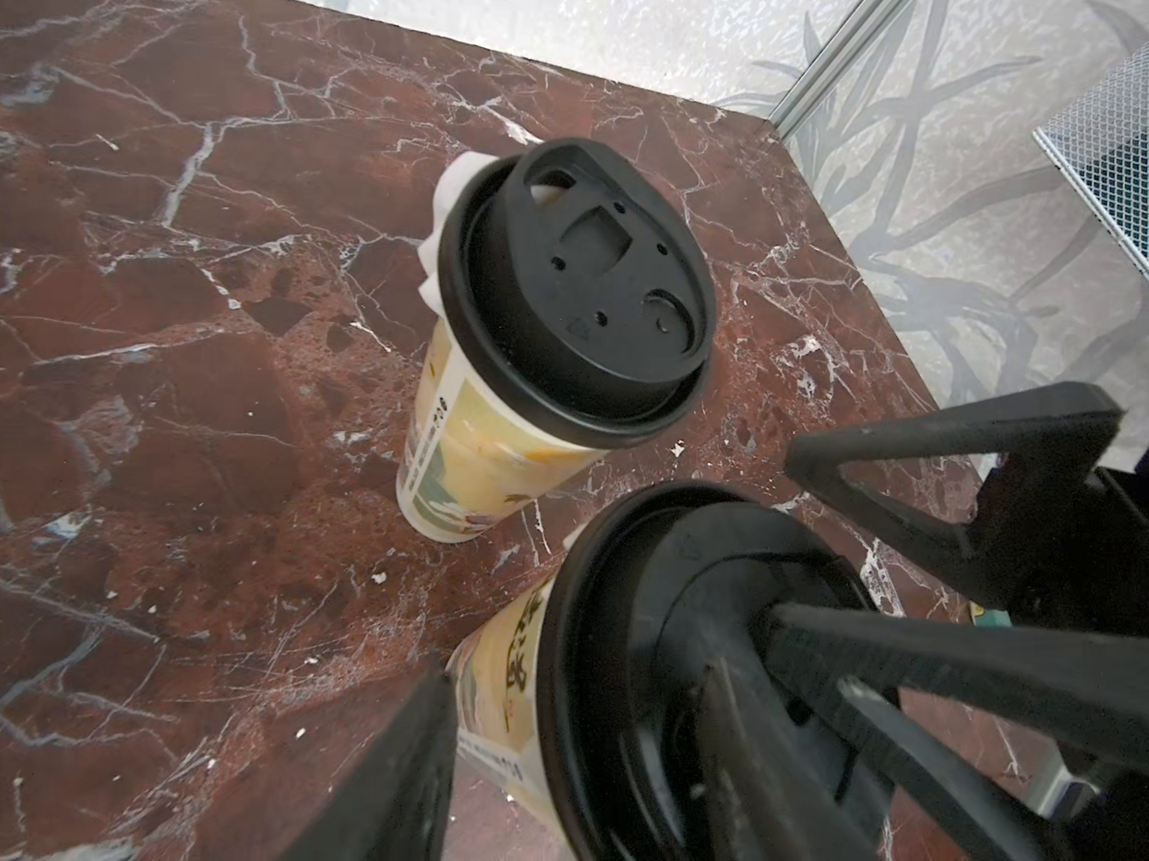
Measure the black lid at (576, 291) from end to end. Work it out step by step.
Actual span ~ 8.6 cm
Opposite edges: (488, 166), (670, 424)
Apparent span = sqrt((670 - 488)**2 + (424 - 166)**2) = 316 px
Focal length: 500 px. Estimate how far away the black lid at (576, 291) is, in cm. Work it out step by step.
Depth = focal length * actual span / apparent span = 500 * 8.6 / 316 = 13.6 cm
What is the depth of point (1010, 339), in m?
0.582
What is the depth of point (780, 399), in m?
0.456
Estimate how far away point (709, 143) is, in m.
0.602
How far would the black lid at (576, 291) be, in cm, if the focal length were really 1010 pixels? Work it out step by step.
Depth = focal length * actual span / apparent span = 1010 * 8.6 / 316 = 27.5 cm
